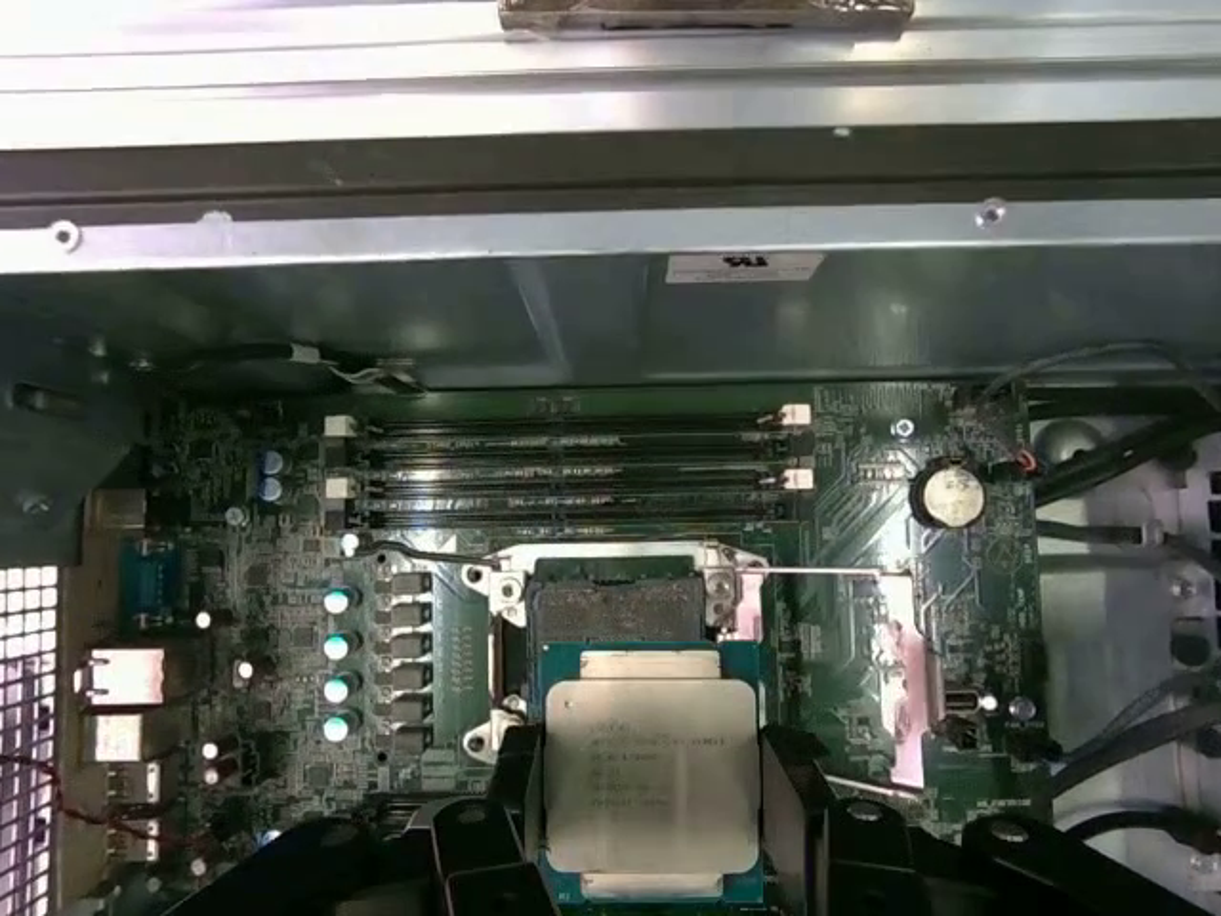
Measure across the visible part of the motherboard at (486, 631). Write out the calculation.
True size ≈ 29.8 cm
Opposite edges: (113, 644), (1038, 614)
Size in pixels = √((1038 − 113)² + (644 − 614)²) = 925 px
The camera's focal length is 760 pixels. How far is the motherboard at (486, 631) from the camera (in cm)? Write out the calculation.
Distance from the camera = focal length × true size ÷ size in pixels = 760 × 29.8 ÷ 925 = 24.5 cm
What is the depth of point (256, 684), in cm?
25.3
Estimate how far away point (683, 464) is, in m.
0.256
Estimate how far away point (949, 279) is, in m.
0.159
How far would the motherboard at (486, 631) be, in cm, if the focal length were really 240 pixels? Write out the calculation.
Distance from the camera = focal length × true size ÷ size in pixels = 240 × 29.8 ÷ 925 = 7.7 cm
